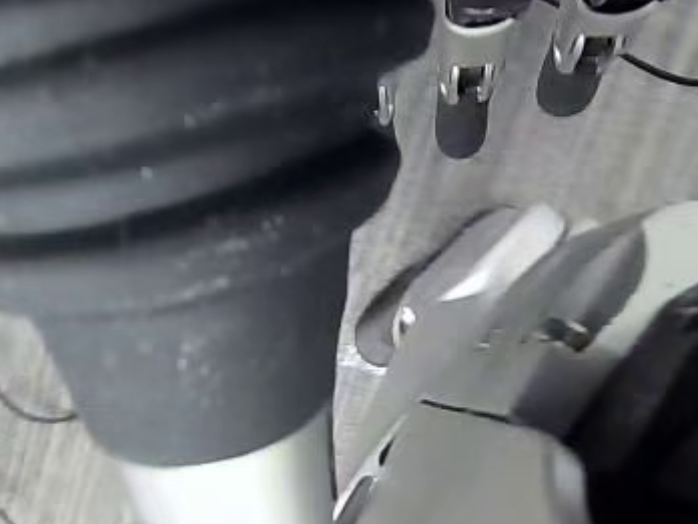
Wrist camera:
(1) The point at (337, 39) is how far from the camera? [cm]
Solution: That's 5 centimetres.
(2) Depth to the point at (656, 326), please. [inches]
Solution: It's roughly 5 inches from the lens.
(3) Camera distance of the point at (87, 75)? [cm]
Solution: About 5 centimetres from the camera.
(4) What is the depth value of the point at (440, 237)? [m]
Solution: Around 0.57 metres.
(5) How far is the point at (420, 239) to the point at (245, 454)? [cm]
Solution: Just about 51 centimetres.
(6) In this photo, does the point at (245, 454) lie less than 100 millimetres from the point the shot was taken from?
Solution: yep
